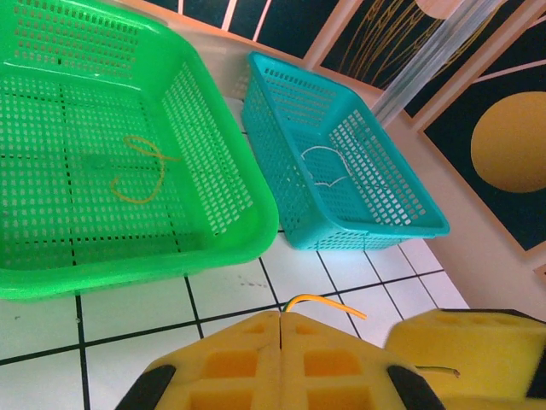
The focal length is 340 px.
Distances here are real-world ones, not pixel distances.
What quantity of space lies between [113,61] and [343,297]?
44.4cm

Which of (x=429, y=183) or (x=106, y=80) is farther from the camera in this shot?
(x=429, y=183)

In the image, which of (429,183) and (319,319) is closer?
(319,319)

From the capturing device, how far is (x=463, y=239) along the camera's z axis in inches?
26.11

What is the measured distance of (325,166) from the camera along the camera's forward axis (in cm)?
63.0

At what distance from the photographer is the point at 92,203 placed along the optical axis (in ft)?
1.129

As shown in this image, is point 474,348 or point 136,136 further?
point 136,136

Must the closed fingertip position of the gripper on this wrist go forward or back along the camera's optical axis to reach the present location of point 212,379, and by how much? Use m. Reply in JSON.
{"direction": "back", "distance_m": 0.034}

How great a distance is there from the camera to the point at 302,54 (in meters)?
0.608

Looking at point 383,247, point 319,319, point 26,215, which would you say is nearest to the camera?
point 26,215

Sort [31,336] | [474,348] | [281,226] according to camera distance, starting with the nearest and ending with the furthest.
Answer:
[474,348] → [31,336] → [281,226]

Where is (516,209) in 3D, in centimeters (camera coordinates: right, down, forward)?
(43.8, 0.5, 59.6)

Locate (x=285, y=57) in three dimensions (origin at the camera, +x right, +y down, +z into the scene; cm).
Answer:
(2.5, -26.6, 60.0)

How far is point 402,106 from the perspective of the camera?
0.766 metres

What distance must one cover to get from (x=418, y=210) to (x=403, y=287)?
0.404 feet

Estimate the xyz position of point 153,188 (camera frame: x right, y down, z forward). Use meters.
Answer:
(-0.139, -0.022, 0.395)

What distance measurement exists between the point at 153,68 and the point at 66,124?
0.486ft

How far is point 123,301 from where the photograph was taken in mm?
303

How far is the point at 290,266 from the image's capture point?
0.435 metres

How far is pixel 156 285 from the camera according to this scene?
1.076 ft

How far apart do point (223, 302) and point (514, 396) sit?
268 mm

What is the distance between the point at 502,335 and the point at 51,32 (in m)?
0.515

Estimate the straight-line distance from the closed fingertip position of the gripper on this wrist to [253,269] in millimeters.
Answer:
311

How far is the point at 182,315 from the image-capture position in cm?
32.3

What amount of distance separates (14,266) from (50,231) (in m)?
0.042

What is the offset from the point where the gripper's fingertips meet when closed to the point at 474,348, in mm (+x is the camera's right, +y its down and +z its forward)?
(78, 21, 36)

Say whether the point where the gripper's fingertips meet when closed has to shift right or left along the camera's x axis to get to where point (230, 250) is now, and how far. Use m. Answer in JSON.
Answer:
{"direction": "left", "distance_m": 0.035}
